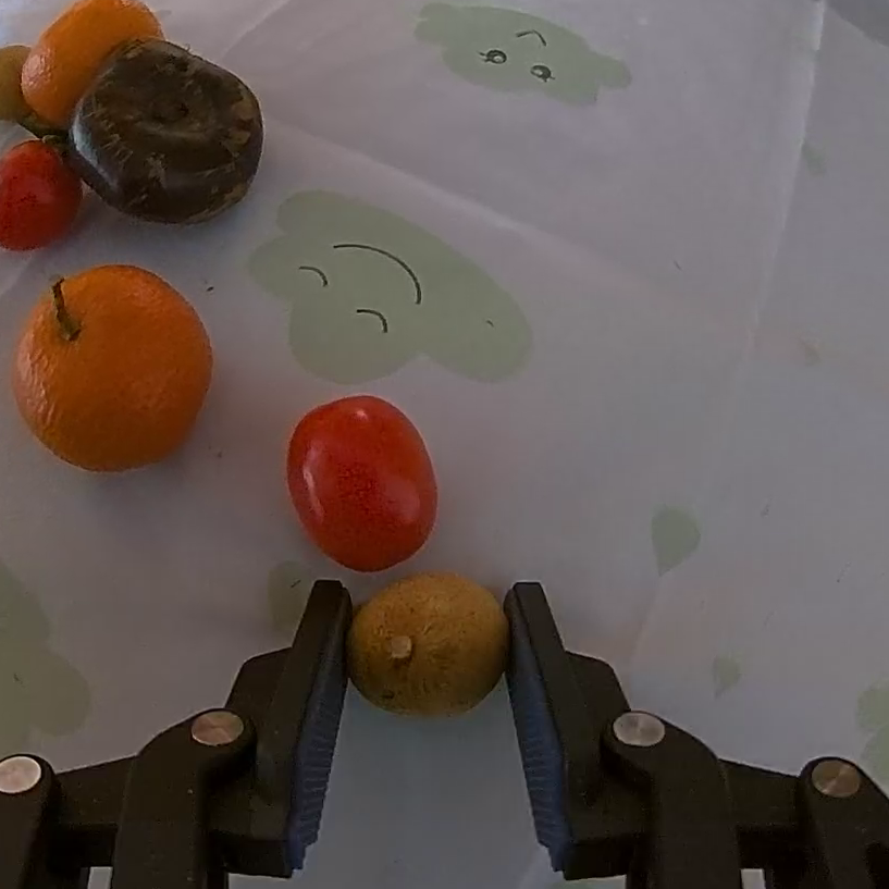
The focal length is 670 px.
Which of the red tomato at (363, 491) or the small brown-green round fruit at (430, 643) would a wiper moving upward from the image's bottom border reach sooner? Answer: The small brown-green round fruit
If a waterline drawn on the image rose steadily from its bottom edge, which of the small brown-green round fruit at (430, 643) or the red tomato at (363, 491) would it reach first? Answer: The small brown-green round fruit
